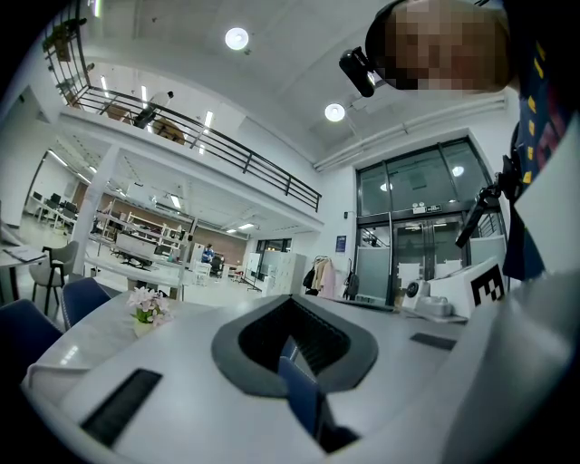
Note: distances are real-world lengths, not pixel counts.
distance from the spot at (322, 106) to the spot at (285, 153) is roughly 1.8 m
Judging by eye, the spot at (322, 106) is 3.0 m from the camera.
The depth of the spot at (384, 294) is 2.5 m.
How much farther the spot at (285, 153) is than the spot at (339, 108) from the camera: 1.3 m.
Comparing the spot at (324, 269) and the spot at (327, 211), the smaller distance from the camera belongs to the spot at (324, 269).
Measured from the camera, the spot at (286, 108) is 3.2 m away.
